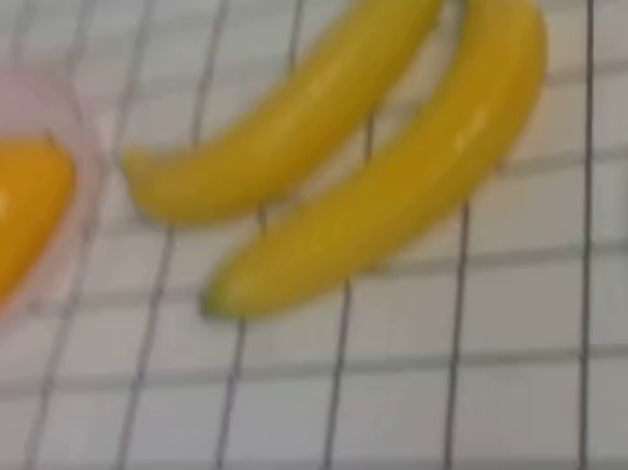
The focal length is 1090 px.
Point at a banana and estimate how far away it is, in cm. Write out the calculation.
Position in the image: (216, 179)
Endpoints: (145, 214), (441, 6)
Apparent span = √((441 − 145)² + (214 − 6)²) = 362 px
Physical span ≈ 16.1 cm
Distance from the camera = focal length × physical span ÷ apparent span = 1090 × 16.1 ÷ 362 = 48.5 cm
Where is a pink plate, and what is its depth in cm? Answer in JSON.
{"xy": [2, 102], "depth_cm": 60.2}
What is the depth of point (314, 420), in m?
0.419
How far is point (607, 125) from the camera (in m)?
0.415
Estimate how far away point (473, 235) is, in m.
0.420
